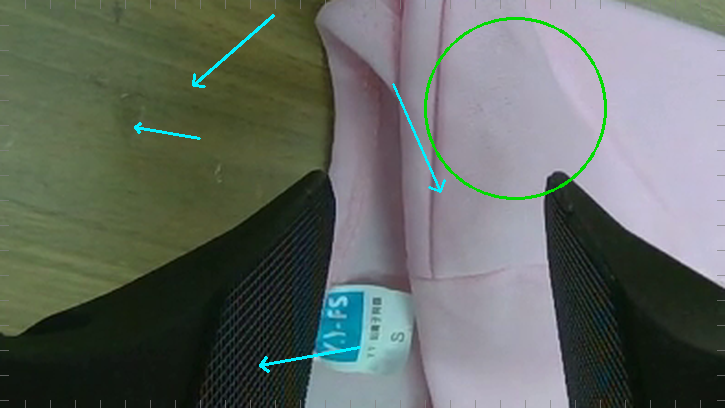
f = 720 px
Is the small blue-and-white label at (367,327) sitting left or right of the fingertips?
Left.
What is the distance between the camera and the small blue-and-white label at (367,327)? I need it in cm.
20.5 cm or so.
